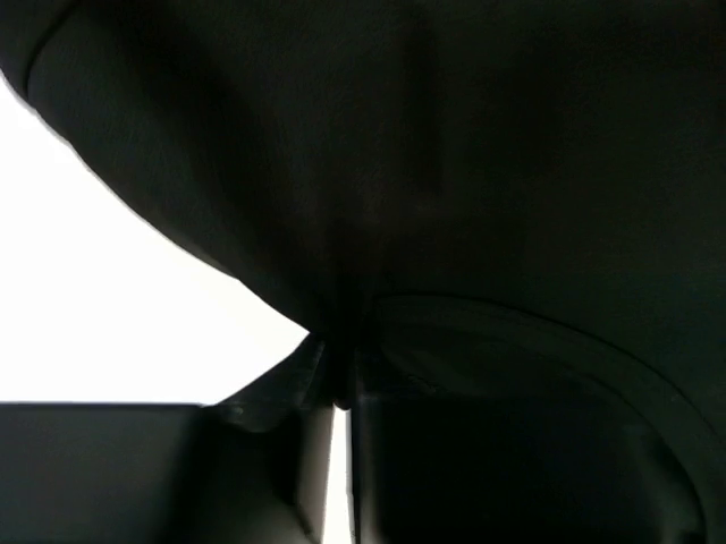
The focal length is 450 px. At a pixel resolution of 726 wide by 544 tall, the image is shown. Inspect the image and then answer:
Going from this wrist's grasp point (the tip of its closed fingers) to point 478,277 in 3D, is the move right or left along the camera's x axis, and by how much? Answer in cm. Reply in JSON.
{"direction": "right", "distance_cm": 4.3}

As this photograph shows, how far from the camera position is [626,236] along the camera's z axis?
126 millimetres

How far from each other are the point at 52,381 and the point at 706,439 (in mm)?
260

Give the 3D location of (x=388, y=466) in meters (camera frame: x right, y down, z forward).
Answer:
(0.003, 0.016, 0.037)

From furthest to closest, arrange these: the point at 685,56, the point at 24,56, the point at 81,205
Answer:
the point at 81,205 > the point at 24,56 > the point at 685,56

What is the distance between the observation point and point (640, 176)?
0.117 meters

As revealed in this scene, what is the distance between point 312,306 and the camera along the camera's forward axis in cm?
14.1

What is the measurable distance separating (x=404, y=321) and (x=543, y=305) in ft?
0.147

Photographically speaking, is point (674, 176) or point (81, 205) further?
point (81, 205)

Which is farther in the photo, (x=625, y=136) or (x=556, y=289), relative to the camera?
(x=556, y=289)

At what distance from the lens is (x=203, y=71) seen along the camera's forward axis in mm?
120

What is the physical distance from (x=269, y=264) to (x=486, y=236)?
66 millimetres

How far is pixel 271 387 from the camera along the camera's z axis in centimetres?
8.8

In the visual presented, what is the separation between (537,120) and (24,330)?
0.672 feet

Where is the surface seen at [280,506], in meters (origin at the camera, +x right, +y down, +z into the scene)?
(-0.012, 0.034, 0.066)

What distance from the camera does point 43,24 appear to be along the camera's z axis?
0.118m

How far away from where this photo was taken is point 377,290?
0.143 meters

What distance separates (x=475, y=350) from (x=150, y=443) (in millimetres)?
128

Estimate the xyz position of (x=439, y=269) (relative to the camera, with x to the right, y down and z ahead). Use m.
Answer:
(0.025, -0.003, 0.140)

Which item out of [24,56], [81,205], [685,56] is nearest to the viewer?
[685,56]

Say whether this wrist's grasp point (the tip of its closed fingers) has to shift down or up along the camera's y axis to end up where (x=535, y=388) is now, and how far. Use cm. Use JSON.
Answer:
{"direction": "down", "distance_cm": 2.0}

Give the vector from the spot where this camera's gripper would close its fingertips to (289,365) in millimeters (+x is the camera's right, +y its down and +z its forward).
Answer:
(-10, 3, -49)

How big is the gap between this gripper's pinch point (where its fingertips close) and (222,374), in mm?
59

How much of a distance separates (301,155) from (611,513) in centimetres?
11.2

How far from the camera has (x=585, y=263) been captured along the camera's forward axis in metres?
0.132

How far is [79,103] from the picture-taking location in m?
0.125
